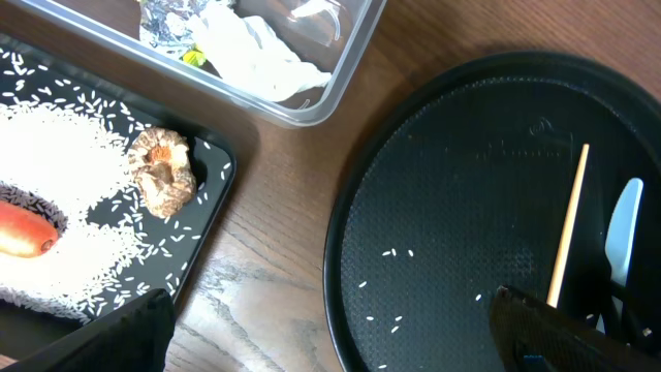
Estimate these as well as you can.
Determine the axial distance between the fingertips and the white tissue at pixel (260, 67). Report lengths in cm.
18.8cm along the approach axis.
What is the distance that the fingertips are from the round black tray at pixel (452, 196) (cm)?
21.7cm from the fingertips.
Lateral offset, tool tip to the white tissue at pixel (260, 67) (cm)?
For the white tissue at pixel (260, 67): 5.3cm left.
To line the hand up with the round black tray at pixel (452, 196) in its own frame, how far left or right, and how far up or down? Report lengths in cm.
The gripper should go 10.2cm right and 6.1cm down.
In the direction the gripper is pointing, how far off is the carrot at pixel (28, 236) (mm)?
118mm or so.
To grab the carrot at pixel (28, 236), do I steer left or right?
Left for the carrot at pixel (28, 236).
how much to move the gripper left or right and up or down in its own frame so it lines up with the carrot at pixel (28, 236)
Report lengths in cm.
Shift 20.9cm left and 5.8cm down.
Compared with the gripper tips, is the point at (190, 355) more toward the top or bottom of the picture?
The point at (190, 355) is nearer the bottom of the picture than the gripper tips.
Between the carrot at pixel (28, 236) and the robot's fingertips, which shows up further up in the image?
In the image, the carrot at pixel (28, 236) appears further up.
